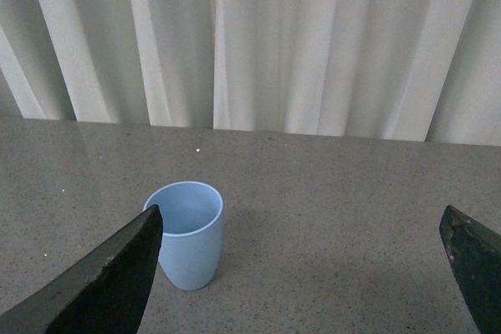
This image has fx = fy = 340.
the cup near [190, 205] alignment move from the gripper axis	Left 3.8 inches, down 7.1 inches
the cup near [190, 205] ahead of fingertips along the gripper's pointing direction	8.7 inches
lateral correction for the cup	Left
